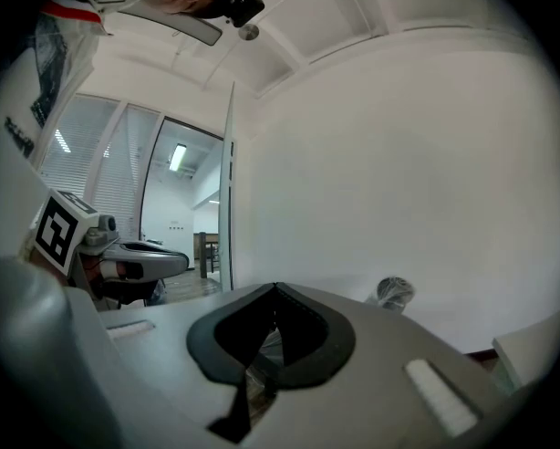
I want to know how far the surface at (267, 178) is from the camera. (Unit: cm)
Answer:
Close to 145.1 centimetres.
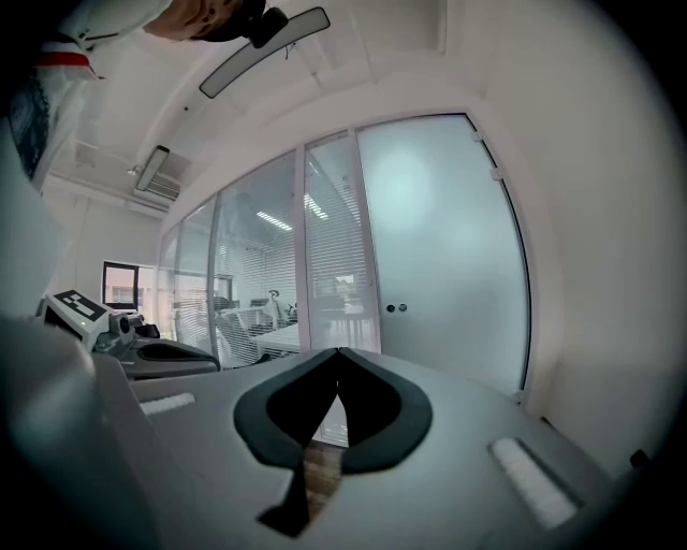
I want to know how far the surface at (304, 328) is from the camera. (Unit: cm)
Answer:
Close to 92.8 centimetres.
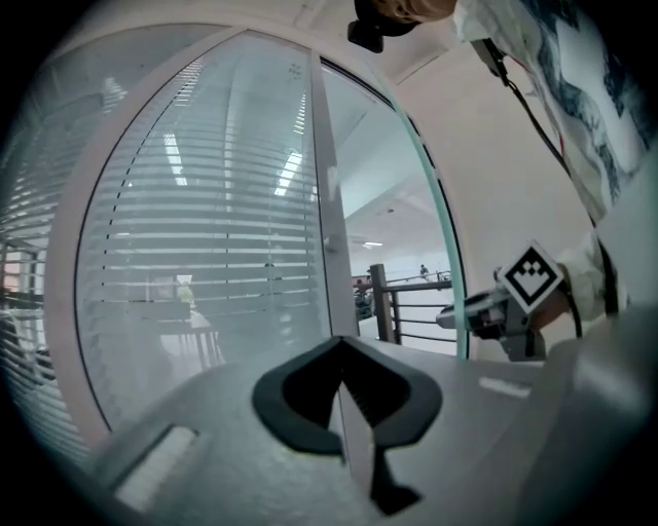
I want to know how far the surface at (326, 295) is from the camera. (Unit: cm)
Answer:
Close to 23.9 centimetres.
